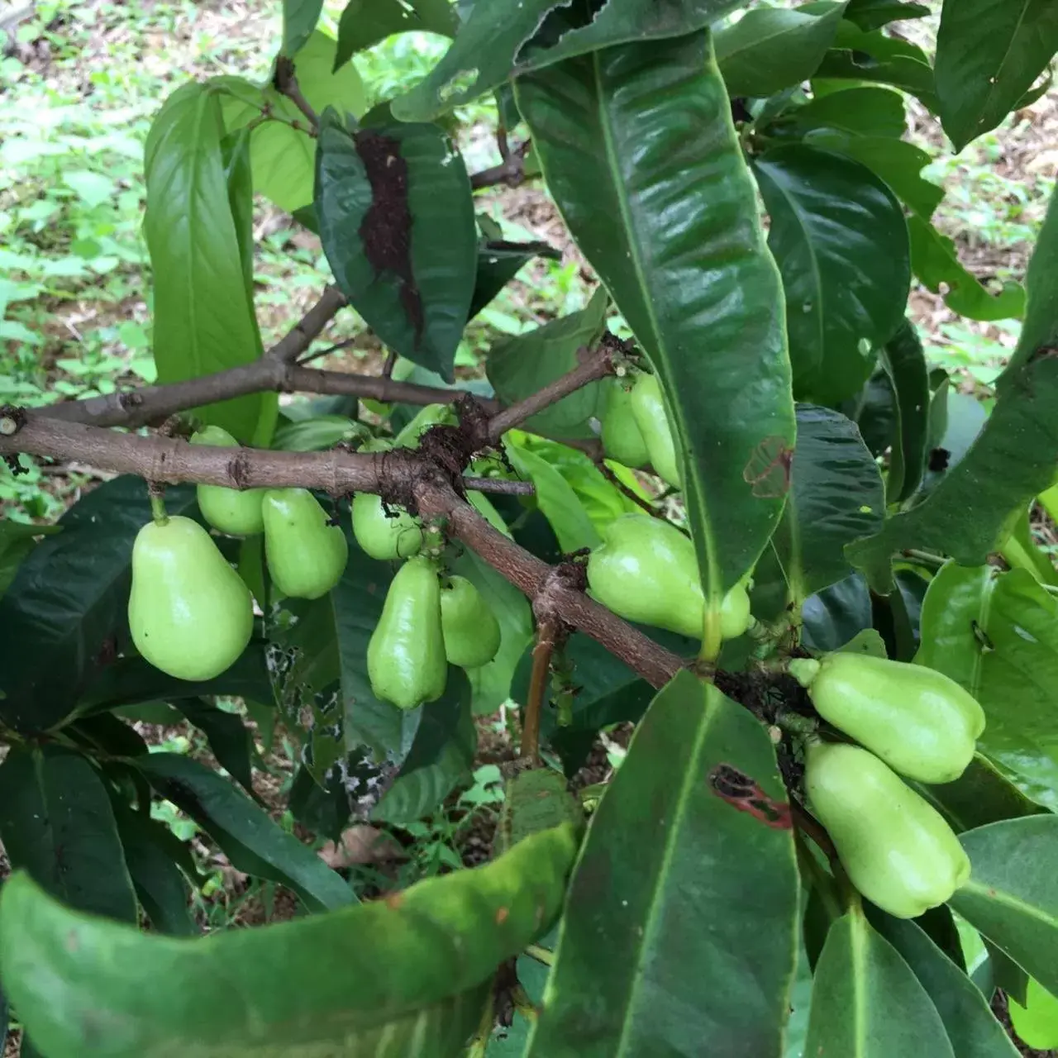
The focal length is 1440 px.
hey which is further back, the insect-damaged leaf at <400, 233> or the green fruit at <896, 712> the insect-damaged leaf
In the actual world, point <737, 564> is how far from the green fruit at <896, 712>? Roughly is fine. 65mm
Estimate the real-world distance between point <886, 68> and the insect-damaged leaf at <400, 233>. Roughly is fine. 247mm
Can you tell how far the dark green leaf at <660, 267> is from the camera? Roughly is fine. 444mm
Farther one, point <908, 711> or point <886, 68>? point <886, 68>
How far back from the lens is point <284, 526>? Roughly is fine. 544mm
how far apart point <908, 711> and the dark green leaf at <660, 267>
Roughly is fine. 155mm
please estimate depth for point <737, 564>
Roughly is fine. 443mm
